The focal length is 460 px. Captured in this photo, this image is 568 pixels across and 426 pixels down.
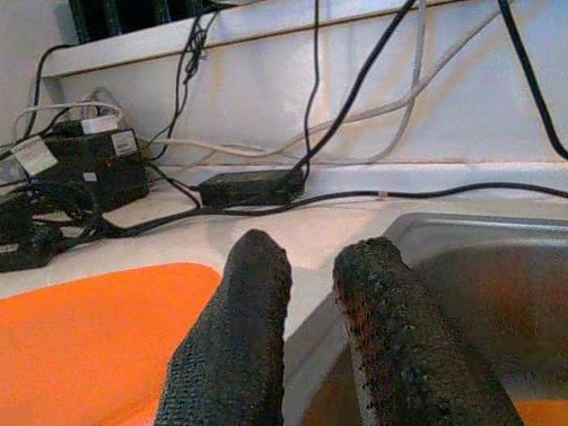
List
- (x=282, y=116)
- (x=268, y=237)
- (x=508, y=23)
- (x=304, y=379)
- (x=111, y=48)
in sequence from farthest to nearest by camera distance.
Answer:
(x=111, y=48) → (x=282, y=116) → (x=508, y=23) → (x=304, y=379) → (x=268, y=237)

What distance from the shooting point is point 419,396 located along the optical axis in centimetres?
6.0

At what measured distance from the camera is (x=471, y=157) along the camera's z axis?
47.5cm

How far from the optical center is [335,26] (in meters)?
0.492

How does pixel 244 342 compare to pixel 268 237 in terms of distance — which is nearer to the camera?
pixel 244 342

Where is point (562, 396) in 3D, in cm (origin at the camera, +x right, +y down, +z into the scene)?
(24.4, 16.0, 38.8)

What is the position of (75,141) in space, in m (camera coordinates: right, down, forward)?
(-0.295, -0.100, 0.631)

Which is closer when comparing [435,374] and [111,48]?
[435,374]

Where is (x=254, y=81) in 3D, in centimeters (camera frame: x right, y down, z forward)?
(-3.8, -16.5, 57.1)

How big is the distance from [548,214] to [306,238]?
22.6cm

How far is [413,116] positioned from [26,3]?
671 millimetres

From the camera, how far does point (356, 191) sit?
0.524m

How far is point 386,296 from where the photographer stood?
3.03 inches

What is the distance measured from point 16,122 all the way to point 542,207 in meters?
0.763

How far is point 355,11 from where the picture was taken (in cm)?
46.8

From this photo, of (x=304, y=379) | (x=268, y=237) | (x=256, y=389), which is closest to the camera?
(x=256, y=389)

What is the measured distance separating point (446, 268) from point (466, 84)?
0.191 meters

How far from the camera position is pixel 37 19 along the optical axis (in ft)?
2.501

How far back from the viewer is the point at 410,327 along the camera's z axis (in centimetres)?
6.8

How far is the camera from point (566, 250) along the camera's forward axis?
0.360m

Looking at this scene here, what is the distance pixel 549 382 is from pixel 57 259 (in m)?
0.506

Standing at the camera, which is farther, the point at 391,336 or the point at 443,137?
the point at 443,137

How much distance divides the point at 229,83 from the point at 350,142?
18.3 centimetres
